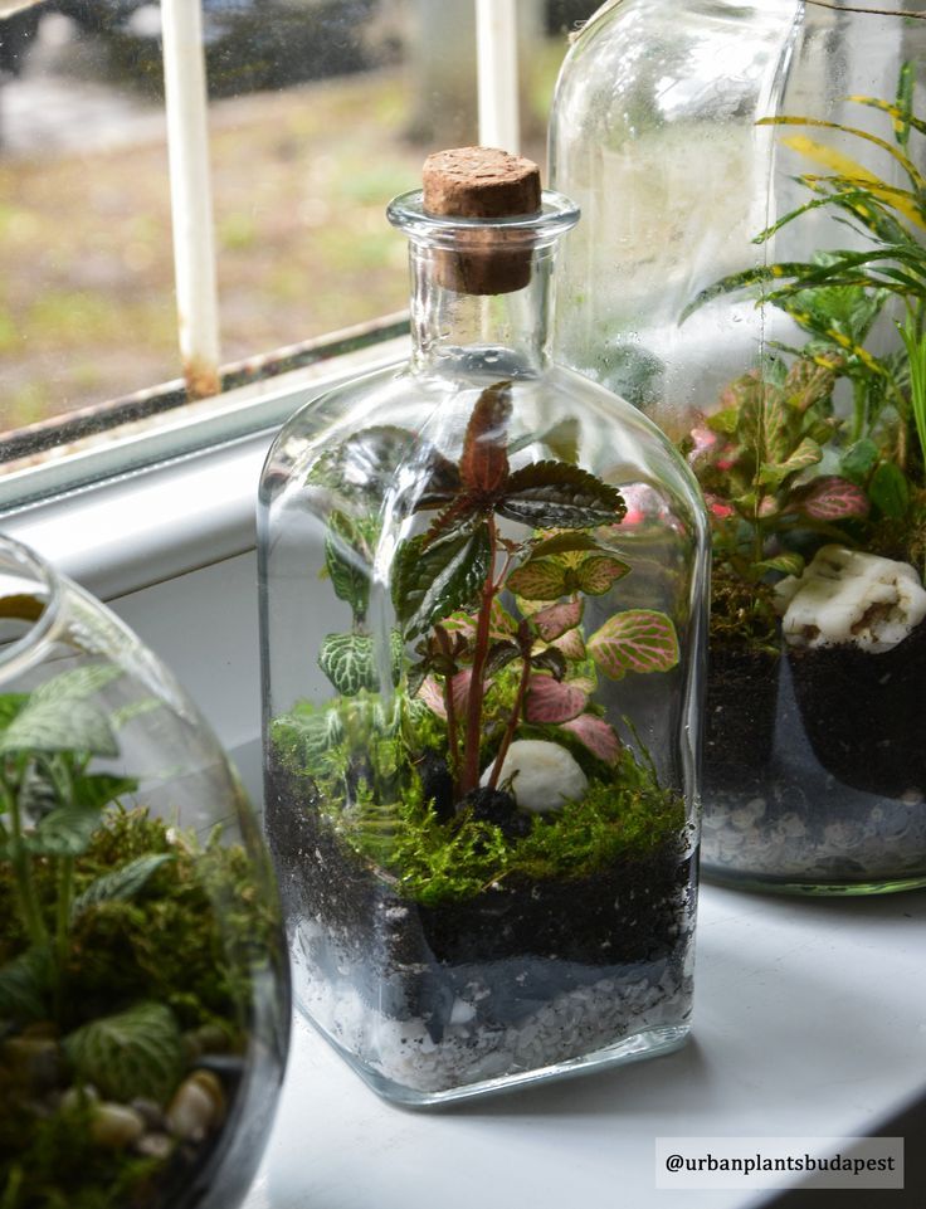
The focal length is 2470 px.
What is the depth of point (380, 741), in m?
0.673
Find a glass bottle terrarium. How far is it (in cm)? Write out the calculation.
Position in the image: (485, 677)
Edges: (469, 149), (492, 1085)
Size in pixels = sqrt((492 - 469)**2 + (1085 - 149)**2) = 936 px
Actual size ~ 26.2 cm
Depth = focal length * actual size / size in pixels = 2470 * 26.2 / 936 = 69.1 cm
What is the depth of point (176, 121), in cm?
85.7
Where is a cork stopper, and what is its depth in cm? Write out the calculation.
Position in the image: (488, 201)
Edges: (474, 147), (492, 293)
Size in pixels = sqrt((492 - 474)**2 + (293 - 147)**2) = 147 px
Actual size ~ 4.0 cm
Depth = focal length * actual size / size in pixels = 2470 * 4.0 / 147 = 67.2 cm
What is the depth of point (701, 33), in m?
0.771
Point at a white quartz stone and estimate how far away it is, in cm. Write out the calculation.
Position in the image: (540, 775)
Edges: (490, 765), (586, 788)
Size in pixels = sqrt((586 - 490)**2 + (788 - 765)**2) = 99 px
Actual size ~ 2.8 cm
Depth = focal length * actual size / size in pixels = 2470 * 2.8 / 99 = 69.9 cm
